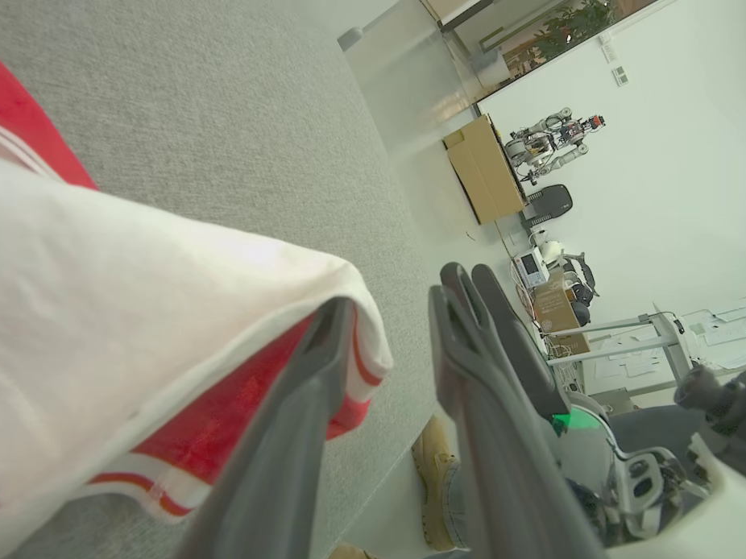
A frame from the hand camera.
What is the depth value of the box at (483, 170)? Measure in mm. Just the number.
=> 2320
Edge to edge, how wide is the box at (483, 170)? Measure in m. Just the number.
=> 0.284
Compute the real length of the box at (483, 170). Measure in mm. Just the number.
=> 570
